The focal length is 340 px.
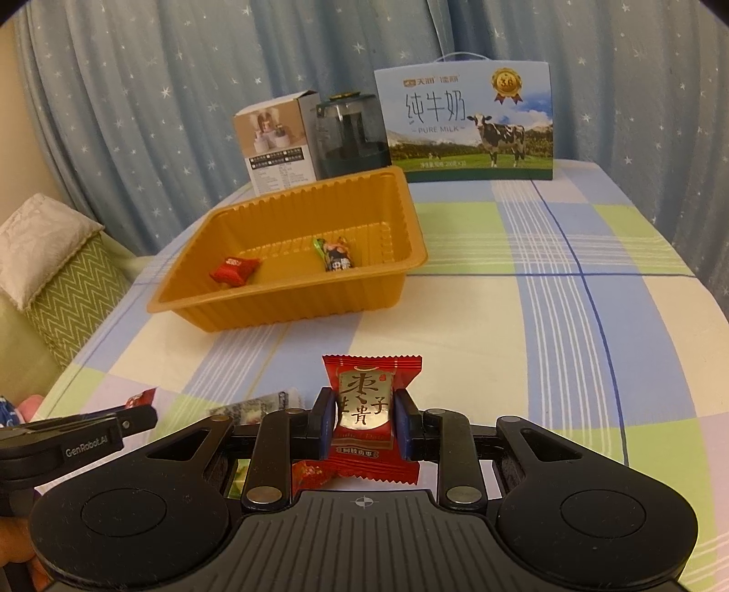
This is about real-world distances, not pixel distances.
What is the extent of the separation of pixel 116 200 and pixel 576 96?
1493mm

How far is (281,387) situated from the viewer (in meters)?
0.27

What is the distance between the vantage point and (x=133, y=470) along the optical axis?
55 millimetres

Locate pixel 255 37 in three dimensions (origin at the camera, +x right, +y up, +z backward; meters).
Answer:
(-0.255, 0.653, -0.570)

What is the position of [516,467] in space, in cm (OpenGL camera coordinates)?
(3.5, -3.5, -6.7)

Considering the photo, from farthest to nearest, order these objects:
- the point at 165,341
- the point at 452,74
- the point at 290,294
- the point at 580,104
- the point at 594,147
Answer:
the point at 594,147 → the point at 580,104 → the point at 452,74 → the point at 165,341 → the point at 290,294

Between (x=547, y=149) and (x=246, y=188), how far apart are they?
63.6 cm

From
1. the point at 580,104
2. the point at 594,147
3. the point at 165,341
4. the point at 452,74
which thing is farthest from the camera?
the point at 594,147

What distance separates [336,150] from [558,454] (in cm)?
55.7

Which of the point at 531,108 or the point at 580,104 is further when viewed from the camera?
the point at 580,104

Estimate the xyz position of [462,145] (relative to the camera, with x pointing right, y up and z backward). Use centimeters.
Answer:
(15.7, 27.2, -48.3)

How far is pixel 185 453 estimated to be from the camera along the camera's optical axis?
0.07 metres

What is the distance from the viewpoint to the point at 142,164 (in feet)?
2.96

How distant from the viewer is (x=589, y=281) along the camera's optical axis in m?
0.29

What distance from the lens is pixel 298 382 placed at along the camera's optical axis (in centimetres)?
27.5

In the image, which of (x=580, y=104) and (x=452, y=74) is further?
(x=580, y=104)

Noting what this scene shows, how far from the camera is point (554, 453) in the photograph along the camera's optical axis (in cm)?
7.0

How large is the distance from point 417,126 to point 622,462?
519 mm

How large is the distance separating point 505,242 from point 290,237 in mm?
277

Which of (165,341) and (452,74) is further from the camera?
(452,74)

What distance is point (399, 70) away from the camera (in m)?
0.42

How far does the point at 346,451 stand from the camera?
0.417 ft

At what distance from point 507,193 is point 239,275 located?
15.58 inches
